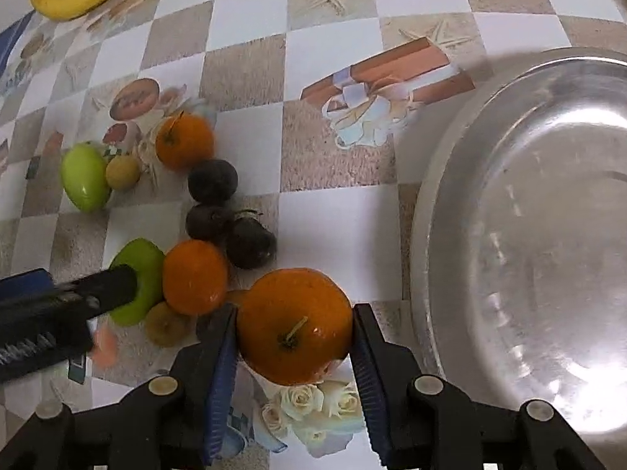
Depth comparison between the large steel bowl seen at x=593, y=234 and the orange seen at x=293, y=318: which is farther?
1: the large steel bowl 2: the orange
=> 1: the large steel bowl
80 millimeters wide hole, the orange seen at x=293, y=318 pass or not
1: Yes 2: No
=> 1: Yes
